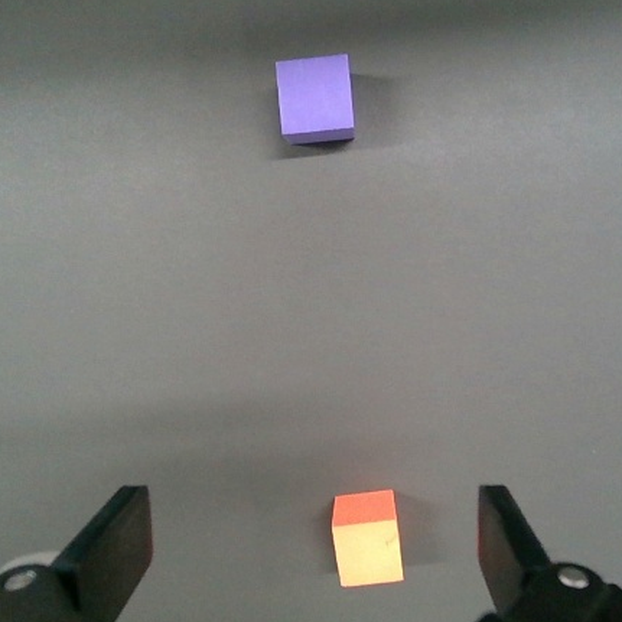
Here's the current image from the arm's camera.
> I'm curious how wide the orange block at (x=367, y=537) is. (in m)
0.062 metres.
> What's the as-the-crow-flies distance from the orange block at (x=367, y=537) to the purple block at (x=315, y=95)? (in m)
0.394 metres.
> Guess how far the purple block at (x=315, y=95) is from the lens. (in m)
0.460 metres.
